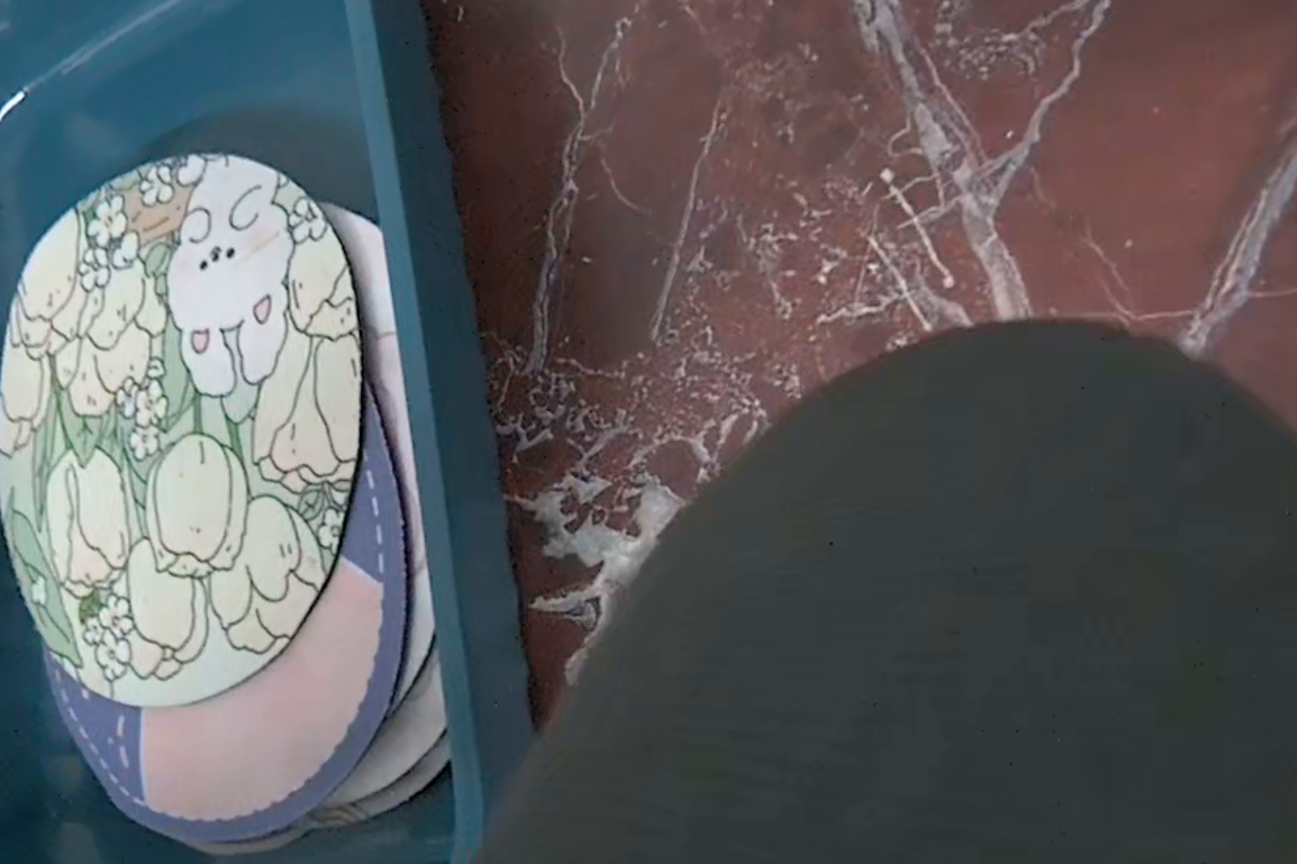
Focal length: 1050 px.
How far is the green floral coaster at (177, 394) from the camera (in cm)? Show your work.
Real span: about 17.7 cm
Opposite edges: (178, 158), (178, 705)
Span in the image = 705 - 158 = 547 px
Distance = focal length * real span / span in the image = 1050 * 17.7 / 547 = 34.0 cm
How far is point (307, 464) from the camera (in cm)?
32.9
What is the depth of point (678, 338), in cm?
32.1
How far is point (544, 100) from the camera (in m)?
0.343
